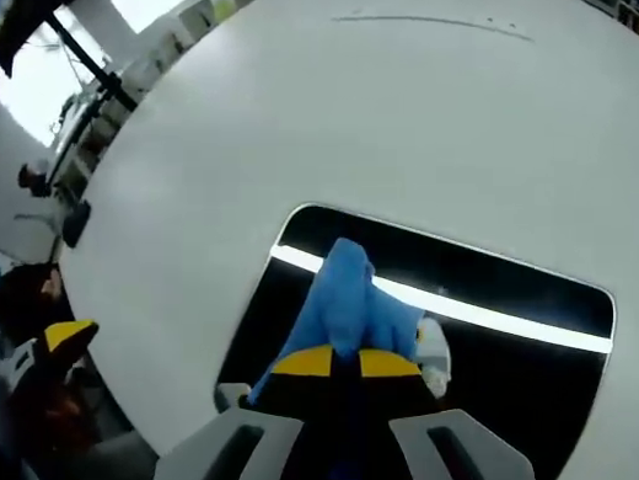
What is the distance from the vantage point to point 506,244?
0.125 metres

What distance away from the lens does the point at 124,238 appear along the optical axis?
0.827 ft

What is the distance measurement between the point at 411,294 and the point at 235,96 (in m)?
0.294

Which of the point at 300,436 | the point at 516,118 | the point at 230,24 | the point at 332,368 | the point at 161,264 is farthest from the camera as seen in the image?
the point at 230,24

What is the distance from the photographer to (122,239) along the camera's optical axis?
253mm

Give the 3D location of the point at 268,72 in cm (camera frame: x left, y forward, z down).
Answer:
(6.7, 27.5, -21.1)

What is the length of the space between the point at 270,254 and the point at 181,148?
209mm

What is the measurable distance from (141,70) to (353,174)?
4706mm

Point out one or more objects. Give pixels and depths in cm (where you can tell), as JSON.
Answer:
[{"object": "blue cloth", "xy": [353, 299], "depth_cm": 11.2}, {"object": "mirror", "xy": [515, 361]}]

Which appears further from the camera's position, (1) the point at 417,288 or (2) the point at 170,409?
(2) the point at 170,409

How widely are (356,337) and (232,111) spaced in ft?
0.891

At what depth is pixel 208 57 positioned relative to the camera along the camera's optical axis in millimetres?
396

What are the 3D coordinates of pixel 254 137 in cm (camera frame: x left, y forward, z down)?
(6.2, 22.7, -9.6)

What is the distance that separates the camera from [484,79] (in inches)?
6.74

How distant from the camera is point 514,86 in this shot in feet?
0.520

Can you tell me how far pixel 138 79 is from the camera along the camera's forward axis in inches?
109.86

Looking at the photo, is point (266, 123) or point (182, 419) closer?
point (182, 419)

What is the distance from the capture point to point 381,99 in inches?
7.72
